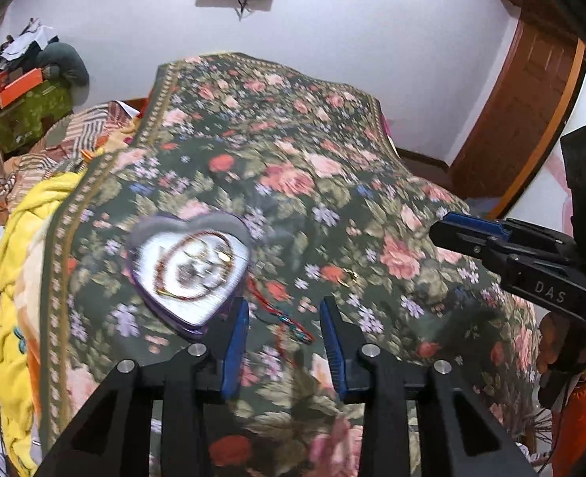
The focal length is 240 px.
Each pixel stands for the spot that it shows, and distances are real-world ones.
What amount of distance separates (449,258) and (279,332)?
0.22m

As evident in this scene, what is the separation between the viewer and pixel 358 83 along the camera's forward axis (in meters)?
1.35

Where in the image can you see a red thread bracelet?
[280,316]

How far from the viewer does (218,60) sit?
0.56 meters

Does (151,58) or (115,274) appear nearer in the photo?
(115,274)

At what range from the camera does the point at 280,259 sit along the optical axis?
0.23 meters

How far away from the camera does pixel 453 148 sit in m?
1.86

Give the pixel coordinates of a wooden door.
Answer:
(523, 118)

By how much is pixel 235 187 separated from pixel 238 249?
0.09 m

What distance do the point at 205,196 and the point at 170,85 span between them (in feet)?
1.50

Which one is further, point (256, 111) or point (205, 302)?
point (256, 111)

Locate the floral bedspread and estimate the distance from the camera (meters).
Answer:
[324,154], 0.345 meters

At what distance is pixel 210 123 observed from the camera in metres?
0.48

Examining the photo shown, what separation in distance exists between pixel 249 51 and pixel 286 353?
150.5 cm

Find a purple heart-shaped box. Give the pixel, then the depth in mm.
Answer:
(189,264), 171 mm

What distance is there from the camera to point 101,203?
0.646 ft

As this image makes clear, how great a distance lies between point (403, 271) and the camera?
0.844 ft

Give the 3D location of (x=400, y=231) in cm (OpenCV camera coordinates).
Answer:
(13.5, -0.9, 28.4)

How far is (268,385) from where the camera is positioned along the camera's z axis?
14.8 centimetres

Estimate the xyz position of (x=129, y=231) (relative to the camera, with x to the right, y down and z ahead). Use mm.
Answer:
(-154, -8, 193)

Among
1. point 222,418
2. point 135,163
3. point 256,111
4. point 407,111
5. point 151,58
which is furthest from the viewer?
point 407,111
